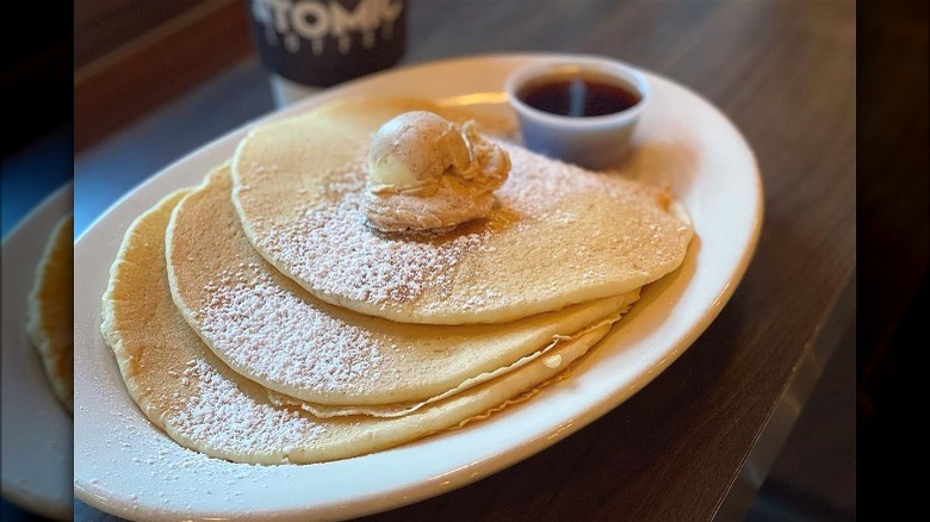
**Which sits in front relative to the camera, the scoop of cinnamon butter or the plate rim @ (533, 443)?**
Should be the plate rim.

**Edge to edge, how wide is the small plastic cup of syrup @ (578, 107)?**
Close to 0.061 metres.

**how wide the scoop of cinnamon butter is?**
Maybe 0.053 metres.

